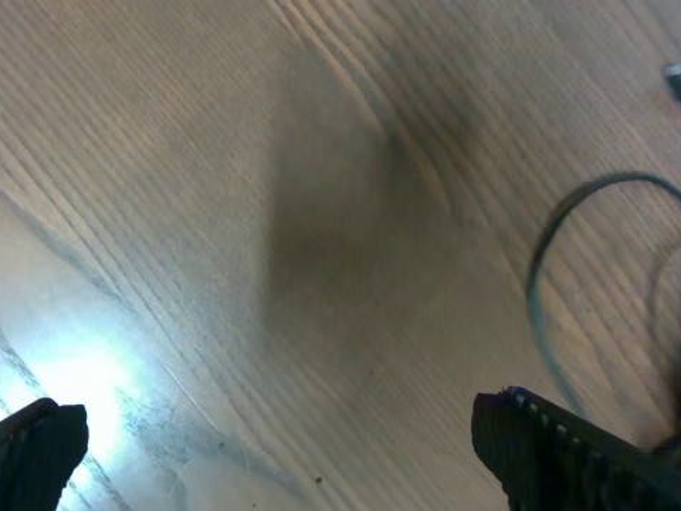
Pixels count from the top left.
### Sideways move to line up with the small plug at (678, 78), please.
Looks like 10.9 in right.

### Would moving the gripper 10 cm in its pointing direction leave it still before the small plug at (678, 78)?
Yes.

